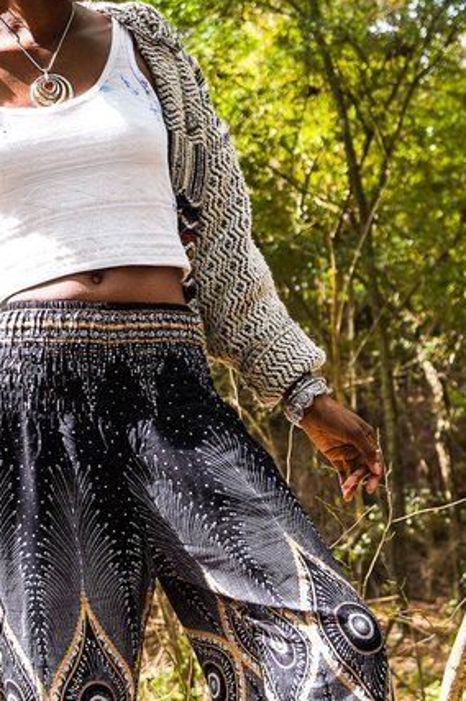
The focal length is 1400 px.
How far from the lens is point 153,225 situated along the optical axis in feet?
8.24

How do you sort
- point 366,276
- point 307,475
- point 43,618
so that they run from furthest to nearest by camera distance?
point 366,276 > point 307,475 > point 43,618

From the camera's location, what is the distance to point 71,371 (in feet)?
8.00

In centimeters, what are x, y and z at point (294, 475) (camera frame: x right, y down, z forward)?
(35, 71, 790)

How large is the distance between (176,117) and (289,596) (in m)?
0.95

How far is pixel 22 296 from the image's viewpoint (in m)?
2.49

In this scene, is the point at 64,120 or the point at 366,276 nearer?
the point at 64,120

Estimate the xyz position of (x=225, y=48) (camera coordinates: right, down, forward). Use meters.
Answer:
(-0.05, -1.76, 8.34)

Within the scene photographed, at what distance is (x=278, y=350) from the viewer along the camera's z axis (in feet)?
8.89

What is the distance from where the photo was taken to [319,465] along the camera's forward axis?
667cm

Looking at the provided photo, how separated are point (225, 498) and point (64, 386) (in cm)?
35

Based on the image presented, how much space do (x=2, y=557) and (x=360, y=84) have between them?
8.14m

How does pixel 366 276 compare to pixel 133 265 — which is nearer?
pixel 133 265

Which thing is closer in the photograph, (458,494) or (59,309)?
(59,309)

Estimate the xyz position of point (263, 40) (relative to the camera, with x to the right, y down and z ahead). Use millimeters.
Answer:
(209, -2153, 9928)

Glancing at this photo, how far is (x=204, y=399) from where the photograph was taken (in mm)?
2484

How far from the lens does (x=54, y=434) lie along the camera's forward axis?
2437mm

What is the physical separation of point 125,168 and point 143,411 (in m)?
0.43

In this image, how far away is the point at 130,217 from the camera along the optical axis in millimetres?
2479

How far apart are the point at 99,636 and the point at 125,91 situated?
98 cm

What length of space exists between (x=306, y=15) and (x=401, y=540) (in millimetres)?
3883

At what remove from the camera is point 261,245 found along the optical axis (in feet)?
30.7

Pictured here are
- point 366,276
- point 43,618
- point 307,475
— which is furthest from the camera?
point 366,276
